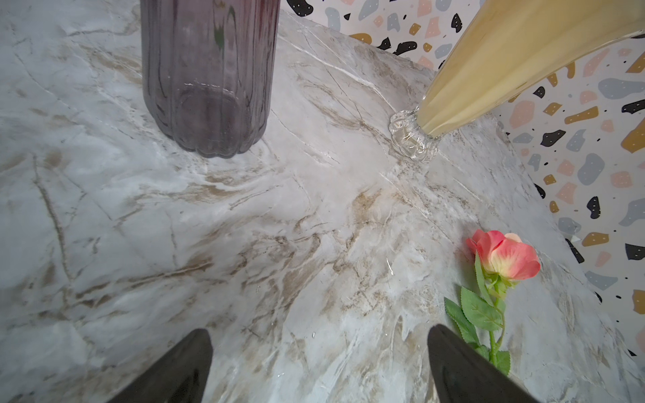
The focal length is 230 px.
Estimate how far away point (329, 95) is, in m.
0.327
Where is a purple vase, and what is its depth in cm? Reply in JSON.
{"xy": [207, 41], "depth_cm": 13.6}
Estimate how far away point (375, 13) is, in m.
0.434
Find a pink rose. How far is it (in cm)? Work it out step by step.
Pixel: (509, 259)
Edge pixels: (500, 275), (506, 234)
Apparent size = √((506 - 500)² + (275 - 234)²) = 41 px
True size ≈ 5.0 cm
Depth = focal length × true size / apparent size = 230 × 5.0 / 41 = 28.0 cm
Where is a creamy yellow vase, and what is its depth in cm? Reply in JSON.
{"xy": [522, 38], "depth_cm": 21.2}
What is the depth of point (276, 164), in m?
0.242
